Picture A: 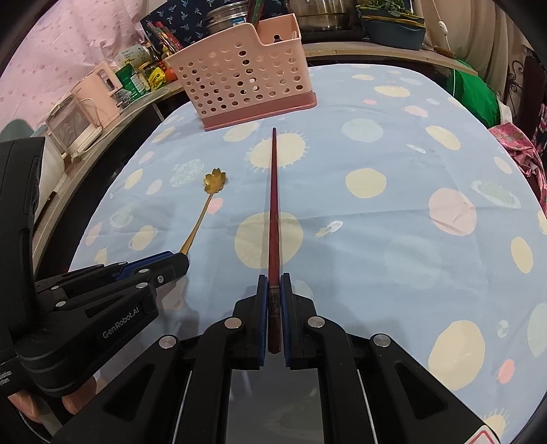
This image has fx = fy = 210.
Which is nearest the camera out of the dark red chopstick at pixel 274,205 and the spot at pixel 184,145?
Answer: The dark red chopstick at pixel 274,205
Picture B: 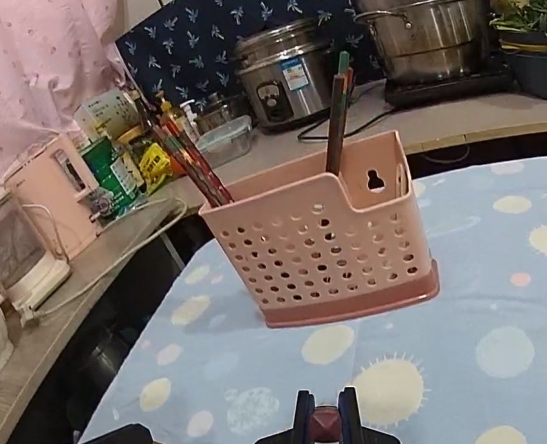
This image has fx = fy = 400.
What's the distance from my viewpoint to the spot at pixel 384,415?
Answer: ~25.5 cm
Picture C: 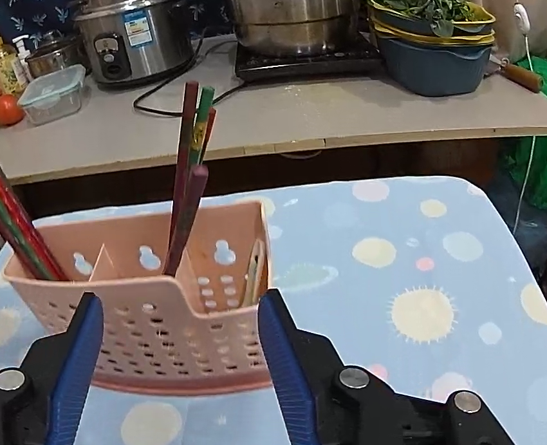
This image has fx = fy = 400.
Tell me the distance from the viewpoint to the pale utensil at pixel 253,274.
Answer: ~28.8 cm
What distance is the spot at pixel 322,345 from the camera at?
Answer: ~9.5 cm
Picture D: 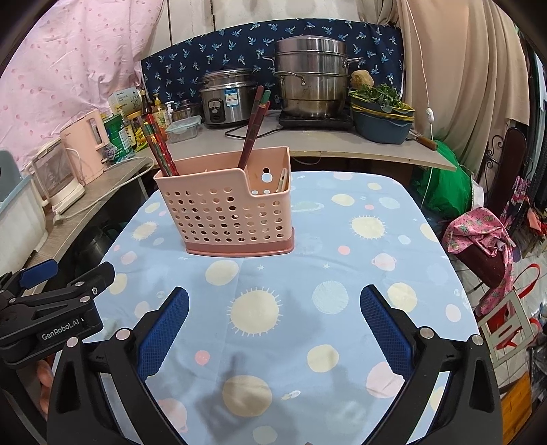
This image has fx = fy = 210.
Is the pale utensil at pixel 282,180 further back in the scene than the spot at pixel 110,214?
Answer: No
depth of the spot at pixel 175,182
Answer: ~24.7 cm
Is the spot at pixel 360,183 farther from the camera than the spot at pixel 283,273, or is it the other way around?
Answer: The spot at pixel 360,183
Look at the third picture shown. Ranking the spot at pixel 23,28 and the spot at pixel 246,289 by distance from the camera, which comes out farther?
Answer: The spot at pixel 23,28
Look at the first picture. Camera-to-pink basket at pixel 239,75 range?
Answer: ~22.3 cm
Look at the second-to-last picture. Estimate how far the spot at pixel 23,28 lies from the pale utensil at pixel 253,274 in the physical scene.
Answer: ~116.4 cm
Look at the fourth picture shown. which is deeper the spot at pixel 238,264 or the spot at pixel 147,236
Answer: The spot at pixel 147,236
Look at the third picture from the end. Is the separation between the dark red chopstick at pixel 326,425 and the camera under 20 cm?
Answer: Yes
